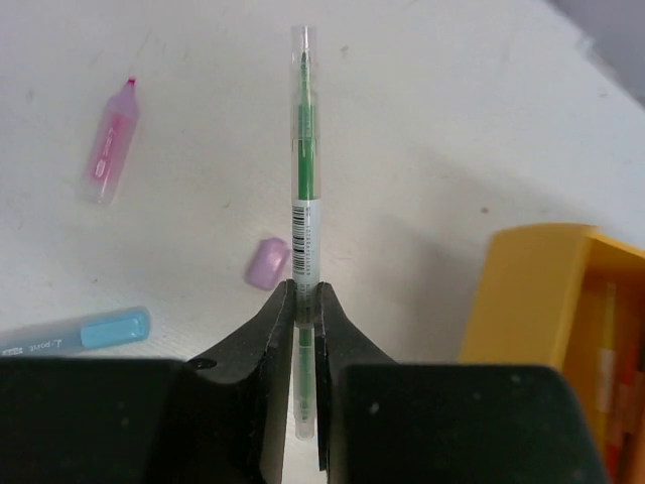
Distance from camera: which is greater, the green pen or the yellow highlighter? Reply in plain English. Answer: Of the green pen and the yellow highlighter, the one with the larger depth is the yellow highlighter.
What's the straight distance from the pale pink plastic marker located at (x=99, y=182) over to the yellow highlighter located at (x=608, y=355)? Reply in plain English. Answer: The 3D distance between the pale pink plastic marker located at (x=99, y=182) and the yellow highlighter located at (x=608, y=355) comes to 411 mm.
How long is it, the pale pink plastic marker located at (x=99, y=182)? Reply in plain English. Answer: Based on the photo, the length of the pale pink plastic marker located at (x=99, y=182) is estimated at 103 mm.
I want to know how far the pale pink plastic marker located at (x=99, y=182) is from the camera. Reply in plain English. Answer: The pale pink plastic marker located at (x=99, y=182) has a depth from the camera of 298 mm.
